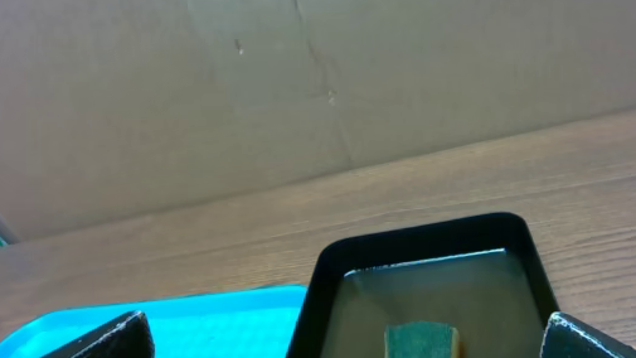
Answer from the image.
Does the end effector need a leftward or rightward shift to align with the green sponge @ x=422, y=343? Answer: right
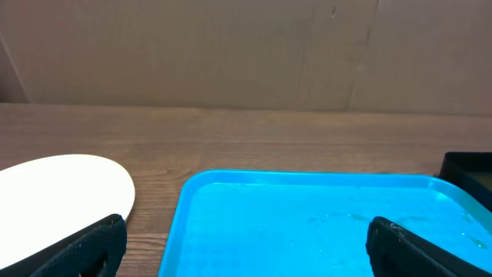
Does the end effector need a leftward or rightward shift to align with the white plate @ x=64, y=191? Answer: left
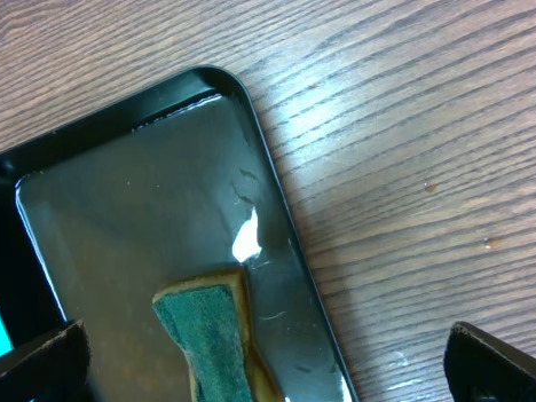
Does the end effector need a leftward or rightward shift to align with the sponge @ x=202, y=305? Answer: left
